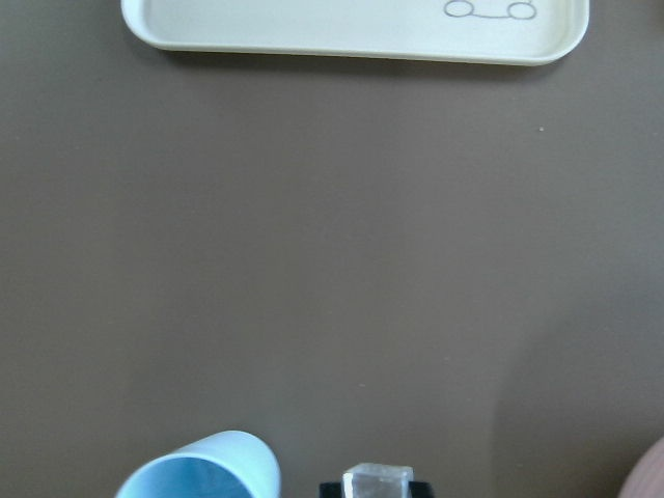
Looking at this photo, what's the depth of the surface at (145,240)?
A) 212.2 cm B) 59.9 cm C) 112.8 cm D) 31.8 cm
=> D) 31.8 cm
If you stretched a string from the surface at (145,240) straight to the surface at (157,239), how long would it be?
=> 0.8 cm.
Which of the surface at (317,441) or the surface at (364,470) is the shorter distance from the camera?
A) the surface at (317,441) B) the surface at (364,470)
=> B) the surface at (364,470)
How far from the camera would you say the surface at (429,241) is?
A) 20.4 cm B) 30.6 cm
=> B) 30.6 cm
Any idea how far the surface at (429,241) is from the surface at (18,455)?
A) 29.9 cm B) 60.5 cm
=> A) 29.9 cm
Need depth of the surface at (554,355) from the camera.
A) 29.3 cm B) 17.5 cm
=> A) 29.3 cm
Depth of the surface at (18,455) from the viewer?
A) 63.8 cm B) 30.8 cm
=> B) 30.8 cm
